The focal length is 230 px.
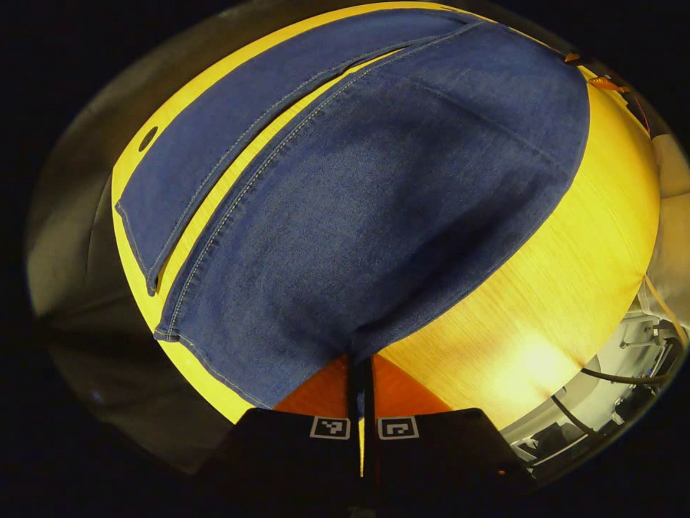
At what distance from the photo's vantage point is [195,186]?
0.506 feet

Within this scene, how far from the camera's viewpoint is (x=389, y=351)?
11.2 centimetres

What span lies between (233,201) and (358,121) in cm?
9.9

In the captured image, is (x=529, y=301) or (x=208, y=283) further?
(x=208, y=283)

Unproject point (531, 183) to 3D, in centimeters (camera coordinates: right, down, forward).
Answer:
(10.2, -4.9, 9.0)

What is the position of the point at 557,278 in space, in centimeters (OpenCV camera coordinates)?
(11.8, 1.2, 8.7)

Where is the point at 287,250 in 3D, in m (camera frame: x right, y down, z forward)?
(-0.032, -0.006, 0.125)

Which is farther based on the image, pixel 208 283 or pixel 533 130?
pixel 208 283

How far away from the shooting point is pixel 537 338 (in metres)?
0.090

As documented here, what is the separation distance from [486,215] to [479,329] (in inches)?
2.67

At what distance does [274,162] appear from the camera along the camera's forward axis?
0.426 ft

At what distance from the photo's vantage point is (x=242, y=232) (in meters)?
0.134

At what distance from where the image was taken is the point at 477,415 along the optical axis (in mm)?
51

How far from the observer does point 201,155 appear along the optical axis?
0.501 ft

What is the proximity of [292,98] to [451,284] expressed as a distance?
185 mm

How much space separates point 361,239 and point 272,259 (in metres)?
0.053

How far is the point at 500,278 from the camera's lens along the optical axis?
0.317ft

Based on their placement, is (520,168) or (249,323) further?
(249,323)

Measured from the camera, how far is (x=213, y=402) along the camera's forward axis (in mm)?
152

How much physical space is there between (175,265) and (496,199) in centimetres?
24.6

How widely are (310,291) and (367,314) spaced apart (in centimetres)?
3.4
